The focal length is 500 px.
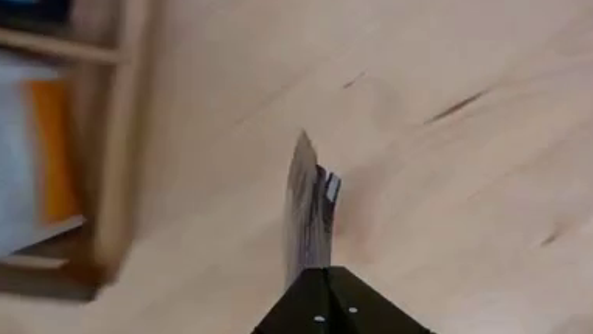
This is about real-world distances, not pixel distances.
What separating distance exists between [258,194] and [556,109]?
14.7cm

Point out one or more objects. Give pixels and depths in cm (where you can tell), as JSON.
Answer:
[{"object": "thin dark tea sachet", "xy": [306, 212]}, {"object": "wooden box", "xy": [124, 101], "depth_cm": 16.8}]

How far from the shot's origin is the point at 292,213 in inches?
9.35

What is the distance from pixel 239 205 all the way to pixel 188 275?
0.139 feet

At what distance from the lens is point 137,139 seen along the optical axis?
217 mm

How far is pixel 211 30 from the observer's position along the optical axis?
21.4cm

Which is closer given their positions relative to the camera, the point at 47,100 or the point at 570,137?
the point at 47,100

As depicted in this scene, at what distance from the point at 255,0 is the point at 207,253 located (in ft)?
0.38

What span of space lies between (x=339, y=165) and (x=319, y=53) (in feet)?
0.17

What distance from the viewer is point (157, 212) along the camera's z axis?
226 mm

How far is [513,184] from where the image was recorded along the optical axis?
0.831 feet

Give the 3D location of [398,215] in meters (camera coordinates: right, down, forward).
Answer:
(0.049, 0.024, 0.246)

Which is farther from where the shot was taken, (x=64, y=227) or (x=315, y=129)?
(x=315, y=129)

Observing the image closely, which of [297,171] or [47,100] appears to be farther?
[297,171]

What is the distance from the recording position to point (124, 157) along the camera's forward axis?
172mm

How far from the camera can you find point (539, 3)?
0.24 metres

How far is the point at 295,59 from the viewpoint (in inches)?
8.77

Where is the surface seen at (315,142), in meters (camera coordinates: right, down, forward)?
(0.008, -0.011, 0.232)
